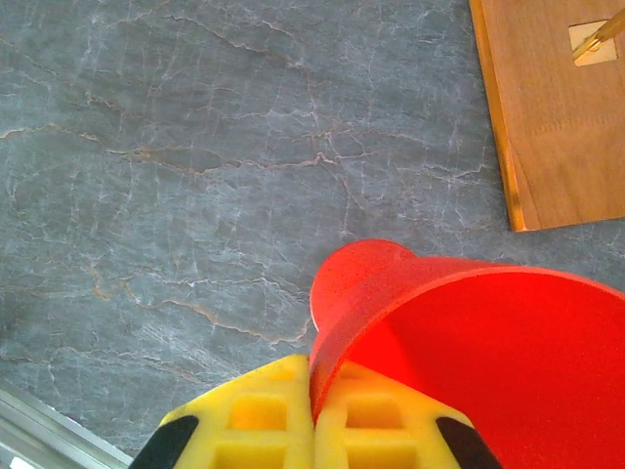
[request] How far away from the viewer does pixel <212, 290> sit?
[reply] Approximately 25.7 cm.
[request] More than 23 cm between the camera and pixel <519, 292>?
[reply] no
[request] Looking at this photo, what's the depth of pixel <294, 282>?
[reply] 25.4 cm from the camera.
